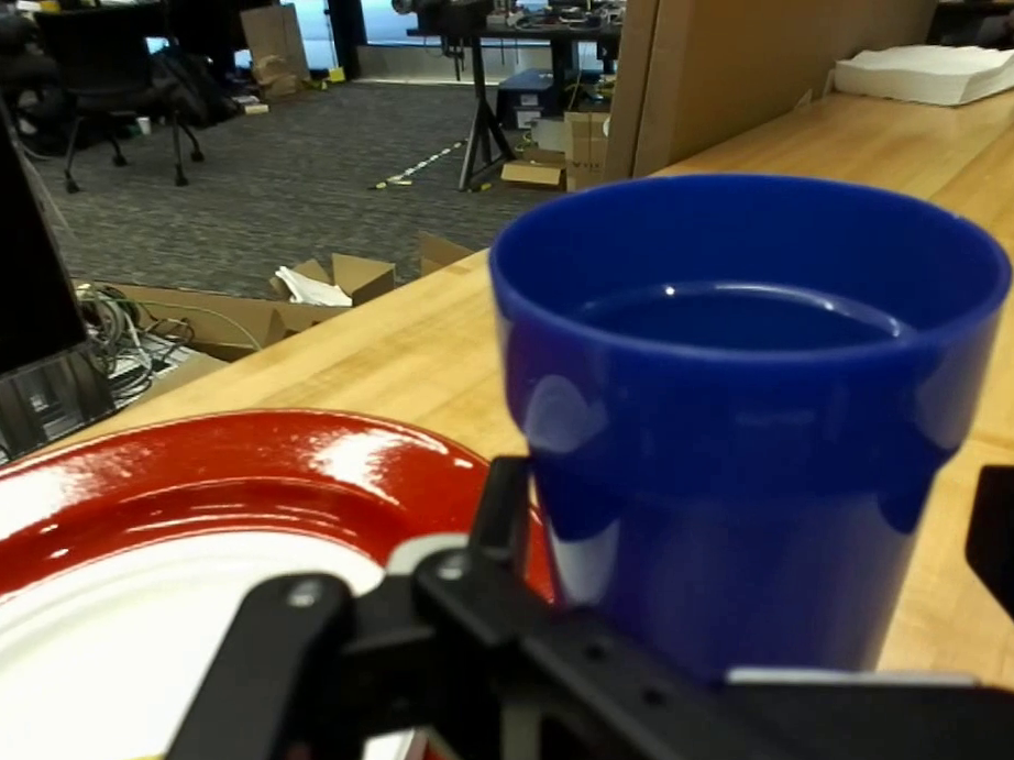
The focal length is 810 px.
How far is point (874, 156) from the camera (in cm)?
81.3
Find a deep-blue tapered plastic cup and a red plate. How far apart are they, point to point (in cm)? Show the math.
Deep-blue tapered plastic cup: at (749, 315), depth ≈ 18.9 cm
Red plate: at (363, 482), depth ≈ 29.5 cm
Gap across the image ≈ 13.2 cm
Depth gap = 29.5 − 18.9 = 10.6 cm
Total distance = √(gap across the image² + depth gap²) = √(13.2² + 10.6²) = 16.9 cm
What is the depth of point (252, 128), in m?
5.399
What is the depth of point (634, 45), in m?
0.775
